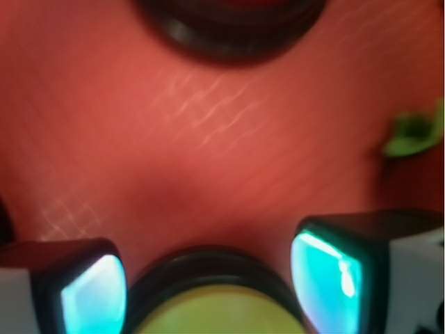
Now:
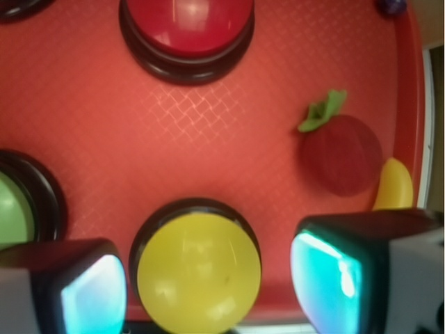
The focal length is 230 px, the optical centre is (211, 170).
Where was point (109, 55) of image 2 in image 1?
[100, 13]
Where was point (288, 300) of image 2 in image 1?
out of view
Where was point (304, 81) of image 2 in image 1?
[387, 81]
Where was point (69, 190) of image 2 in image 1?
[20, 220]
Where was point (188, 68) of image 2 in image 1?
[226, 37]
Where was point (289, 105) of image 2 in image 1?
[366, 113]
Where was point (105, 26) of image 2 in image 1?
out of view
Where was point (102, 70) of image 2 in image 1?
[86, 36]
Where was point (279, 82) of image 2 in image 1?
[354, 78]
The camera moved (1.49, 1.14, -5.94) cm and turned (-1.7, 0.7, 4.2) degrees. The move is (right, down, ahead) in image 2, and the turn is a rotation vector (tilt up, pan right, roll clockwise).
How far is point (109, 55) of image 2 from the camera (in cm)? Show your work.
In image 1: (100, 13)
Lens distortion: too large to triangulate
Estimated depth ≈ 14.8 cm
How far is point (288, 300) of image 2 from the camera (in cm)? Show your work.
In image 1: out of view, so can't triangulate
Estimated depth ≈ 17.1 cm
